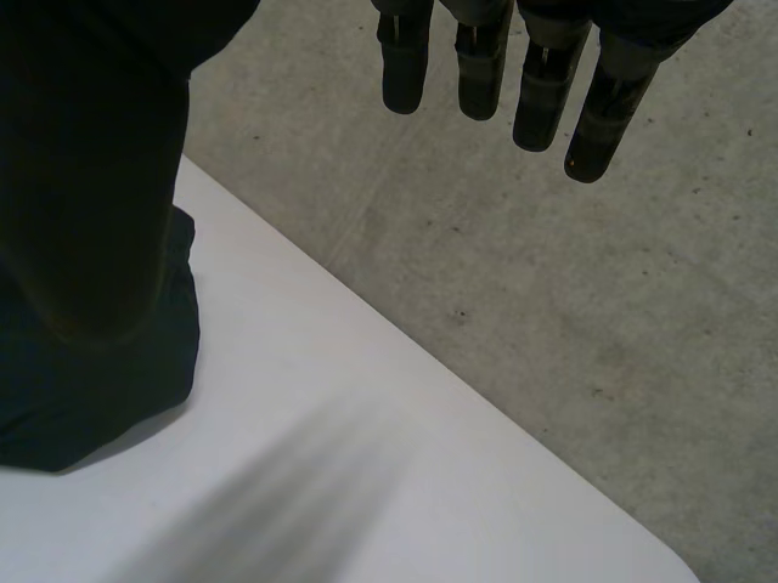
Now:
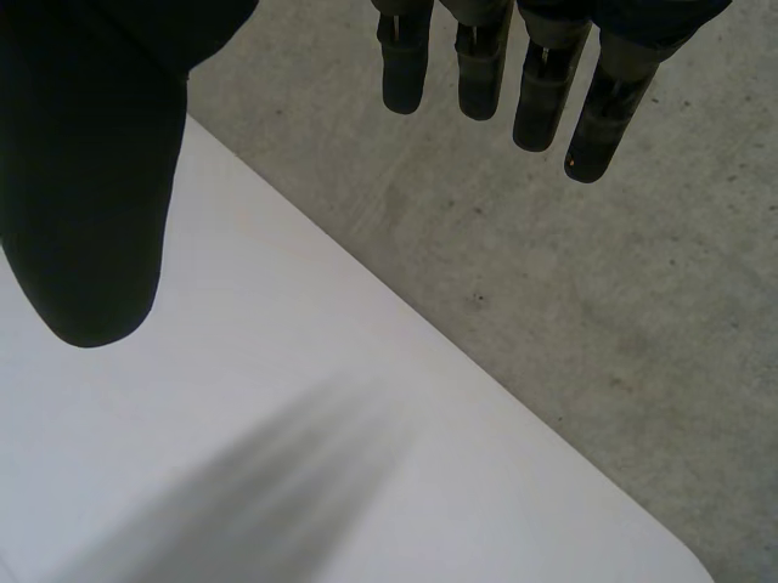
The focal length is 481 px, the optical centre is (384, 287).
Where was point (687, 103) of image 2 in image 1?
[650, 120]
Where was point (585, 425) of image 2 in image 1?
[570, 436]
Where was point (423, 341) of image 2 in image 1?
[407, 359]
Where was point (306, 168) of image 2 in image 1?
[286, 192]
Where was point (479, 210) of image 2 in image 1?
[457, 228]
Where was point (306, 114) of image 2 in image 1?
[284, 139]
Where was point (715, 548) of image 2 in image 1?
[702, 551]
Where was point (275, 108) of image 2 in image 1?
[253, 134]
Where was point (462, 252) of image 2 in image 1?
[442, 269]
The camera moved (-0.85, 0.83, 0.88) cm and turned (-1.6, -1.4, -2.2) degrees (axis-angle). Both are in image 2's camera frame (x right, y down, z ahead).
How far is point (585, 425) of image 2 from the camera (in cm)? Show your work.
Same point in image 1: (570, 436)
Lens distortion: small
With the camera's turn undone = (570, 436) rotated by (1.6, 1.4, 2.2) degrees = (576, 430)
Shift in x = 576 - 585 = -9 px, too small to triangulate
Estimated depth ≈ 63.7 cm
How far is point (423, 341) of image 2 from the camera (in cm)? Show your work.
Same point in image 1: (407, 359)
Lens distortion: small
With the camera's turn undone = (407, 359) rotated by (1.6, 1.4, 2.2) degrees = (416, 346)
Shift in x = 416 - 423 = -7 px, too small to triangulate
Estimated depth ≈ 64.7 cm
